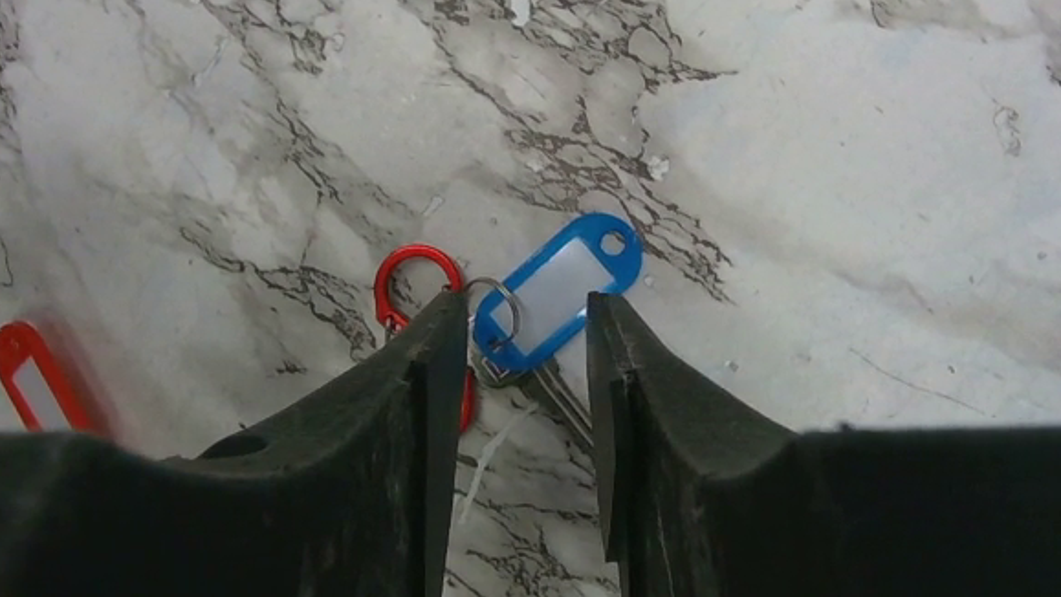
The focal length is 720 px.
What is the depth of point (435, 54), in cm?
19.2
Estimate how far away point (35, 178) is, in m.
0.198
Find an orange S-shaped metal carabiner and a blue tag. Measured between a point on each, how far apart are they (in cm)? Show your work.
Orange S-shaped metal carabiner: at (385, 317), depth ~ 18.5 cm
Blue tag: at (594, 257), depth ~ 18.5 cm
Offset across the image ~ 5.6 cm
Depth offset = 18.5 - 18.5 = 0.0 cm
Total distance = sqrt(offset across the image**2 + depth offset**2) = sqrt(5.6**2 + 0.0**2) = 5.6 cm
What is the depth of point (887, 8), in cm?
18.4
